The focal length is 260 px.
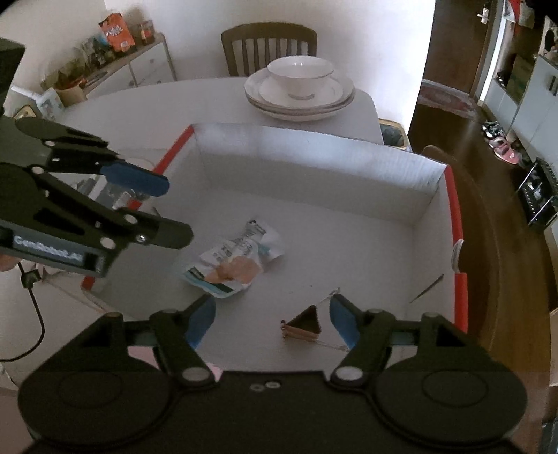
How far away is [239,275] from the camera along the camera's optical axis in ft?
0.87

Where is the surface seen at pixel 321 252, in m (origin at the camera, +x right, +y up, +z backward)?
(0.052, -0.015, -0.284)

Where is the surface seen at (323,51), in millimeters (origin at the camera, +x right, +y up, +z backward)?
(225, 852, -940)

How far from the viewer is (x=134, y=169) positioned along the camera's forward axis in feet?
0.56

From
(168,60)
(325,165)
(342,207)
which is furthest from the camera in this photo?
(168,60)

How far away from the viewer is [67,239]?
82 mm

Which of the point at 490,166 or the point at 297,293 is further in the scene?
the point at 490,166

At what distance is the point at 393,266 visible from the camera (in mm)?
267

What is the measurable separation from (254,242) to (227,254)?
0.103 feet

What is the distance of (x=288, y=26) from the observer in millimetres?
813

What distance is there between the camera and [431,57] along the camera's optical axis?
1.79 m

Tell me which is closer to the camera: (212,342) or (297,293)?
(212,342)

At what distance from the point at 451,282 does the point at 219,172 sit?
0.915ft

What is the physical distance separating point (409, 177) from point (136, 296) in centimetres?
30.0

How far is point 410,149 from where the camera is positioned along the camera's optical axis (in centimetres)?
109.0

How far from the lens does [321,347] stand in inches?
9.08

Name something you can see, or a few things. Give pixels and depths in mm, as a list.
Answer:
- pink binder clip (303,323): 197 mm
- wooden chair (269,45): 948 mm

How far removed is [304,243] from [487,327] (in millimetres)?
228
